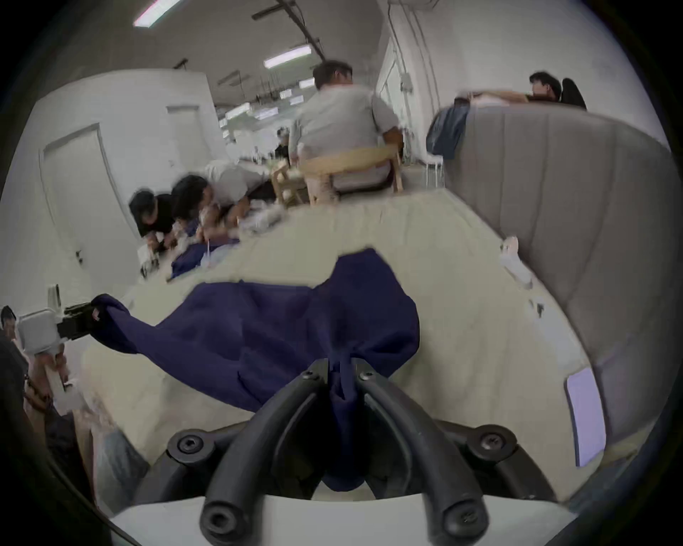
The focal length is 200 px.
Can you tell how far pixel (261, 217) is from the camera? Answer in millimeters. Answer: 838 mm
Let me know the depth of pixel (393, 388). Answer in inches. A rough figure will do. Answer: 3 in
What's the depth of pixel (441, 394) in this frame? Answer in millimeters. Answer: 222 mm
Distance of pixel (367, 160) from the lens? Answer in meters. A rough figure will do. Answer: 0.87 m
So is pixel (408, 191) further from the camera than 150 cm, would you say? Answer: No
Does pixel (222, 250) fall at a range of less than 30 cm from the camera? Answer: No
